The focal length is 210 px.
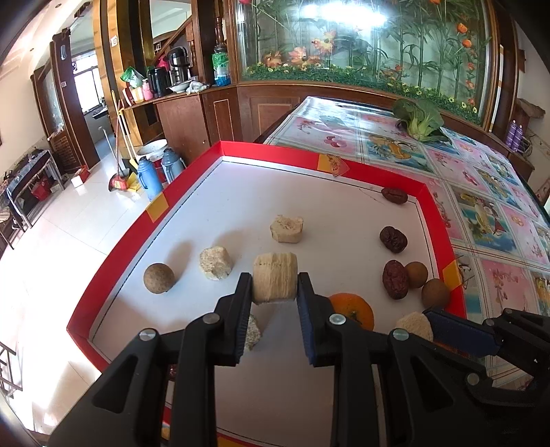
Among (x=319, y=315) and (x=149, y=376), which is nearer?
(x=149, y=376)

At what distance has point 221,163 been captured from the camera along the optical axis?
9.98 inches

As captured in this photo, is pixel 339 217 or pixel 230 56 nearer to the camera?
pixel 339 217

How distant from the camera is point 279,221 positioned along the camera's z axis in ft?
0.542

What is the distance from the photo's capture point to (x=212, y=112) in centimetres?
122.0

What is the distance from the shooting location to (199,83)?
3.553ft

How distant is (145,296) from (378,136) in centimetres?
45.5

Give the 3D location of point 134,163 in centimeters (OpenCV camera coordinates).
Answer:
(-127.9, -58.7, 159.2)

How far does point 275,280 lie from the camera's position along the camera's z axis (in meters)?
0.106

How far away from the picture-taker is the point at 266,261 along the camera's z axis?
0.367 ft

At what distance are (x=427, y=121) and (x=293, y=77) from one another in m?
1.037

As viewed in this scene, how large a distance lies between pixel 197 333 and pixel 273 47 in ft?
4.838

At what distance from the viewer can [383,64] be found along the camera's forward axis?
2.876ft

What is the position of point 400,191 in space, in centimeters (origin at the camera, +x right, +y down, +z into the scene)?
(14.7, -4.1, 20.8)

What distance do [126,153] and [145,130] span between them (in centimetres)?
32.7

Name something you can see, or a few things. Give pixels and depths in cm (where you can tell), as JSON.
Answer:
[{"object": "ribbed beige chunk", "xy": [275, 282], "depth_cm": 10.5}, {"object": "tray", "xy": [261, 151], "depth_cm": 24.3}, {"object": "bench", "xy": [481, 206]}, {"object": "brown ball", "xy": [159, 279], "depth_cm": 12.6}, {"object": "green vegetable", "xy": [421, 119], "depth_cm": 33.5}]

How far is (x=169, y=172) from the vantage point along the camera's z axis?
138.3cm

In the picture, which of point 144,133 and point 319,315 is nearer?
point 319,315
